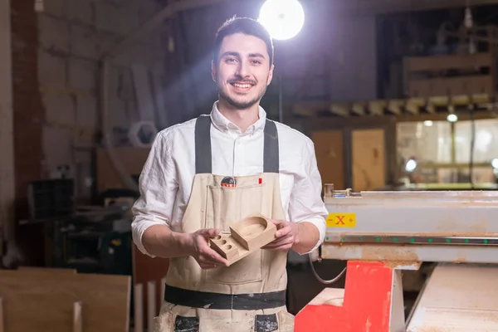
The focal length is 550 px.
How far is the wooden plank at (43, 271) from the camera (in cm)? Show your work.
Opposite edges: (17, 269), (77, 272)
Physical span: about 32.2 cm
Apparent span = sqrt((77 - 17)^2 + (272 - 269)^2) = 60 px
Depth = focal length * physical span / apparent span = 550 * 32.2 / 60 = 295.2 cm
